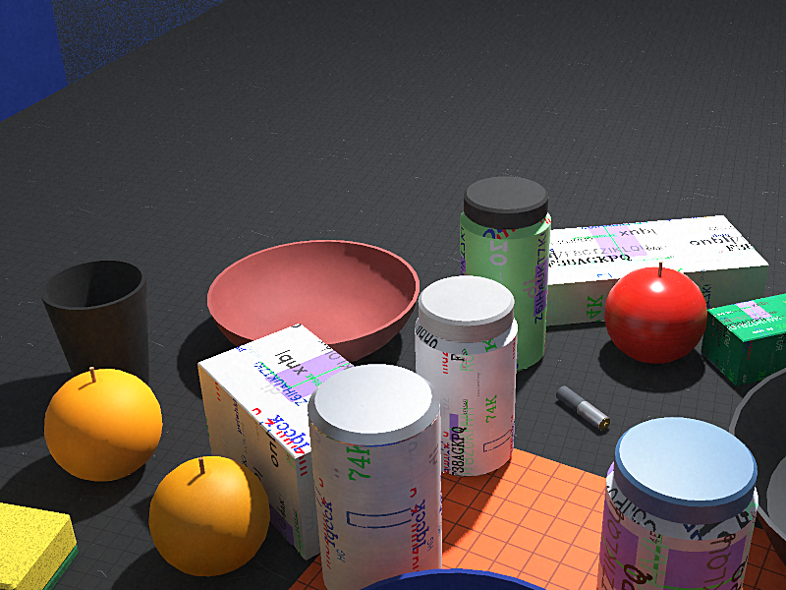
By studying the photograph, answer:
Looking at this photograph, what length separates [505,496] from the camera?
61.7 cm

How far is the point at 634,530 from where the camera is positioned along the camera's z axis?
0.488m

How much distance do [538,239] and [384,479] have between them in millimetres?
253

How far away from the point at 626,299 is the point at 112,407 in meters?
0.354

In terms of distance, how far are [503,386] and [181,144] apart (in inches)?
26.16

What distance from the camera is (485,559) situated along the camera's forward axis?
1.876ft

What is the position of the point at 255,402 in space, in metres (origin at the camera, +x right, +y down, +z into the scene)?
(-0.079, 0.062, 0.581)

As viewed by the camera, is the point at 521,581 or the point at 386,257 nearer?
the point at 521,581

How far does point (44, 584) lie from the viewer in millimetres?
558

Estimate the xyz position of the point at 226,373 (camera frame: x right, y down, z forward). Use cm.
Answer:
(-10.0, 4.7, 60.8)

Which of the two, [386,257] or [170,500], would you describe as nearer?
[170,500]

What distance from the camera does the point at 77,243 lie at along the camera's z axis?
939 mm

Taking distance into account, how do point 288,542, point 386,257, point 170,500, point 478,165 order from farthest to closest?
1. point 478,165
2. point 386,257
3. point 288,542
4. point 170,500

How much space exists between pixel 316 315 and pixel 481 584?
0.353 metres

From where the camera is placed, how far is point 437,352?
586 mm

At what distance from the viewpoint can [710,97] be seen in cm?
121.9

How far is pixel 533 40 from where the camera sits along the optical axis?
144.7 cm

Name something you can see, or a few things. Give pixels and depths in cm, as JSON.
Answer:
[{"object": "box", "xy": [644, 245], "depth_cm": 81.6}, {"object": "jar", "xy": [678, 508], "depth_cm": 47.0}]
